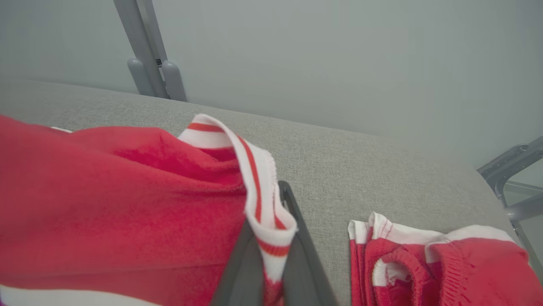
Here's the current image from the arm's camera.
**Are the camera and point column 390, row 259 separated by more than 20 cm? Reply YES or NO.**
NO

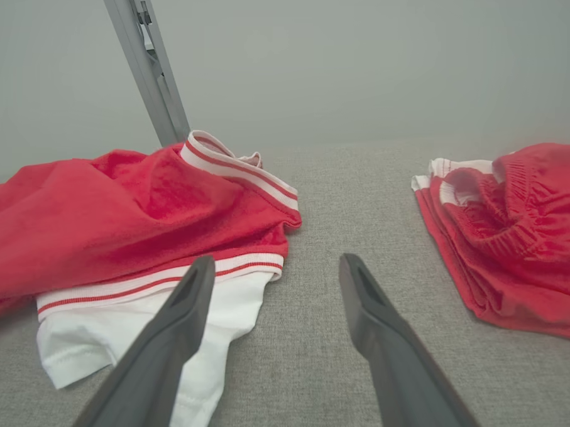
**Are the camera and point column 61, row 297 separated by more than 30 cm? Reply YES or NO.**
NO

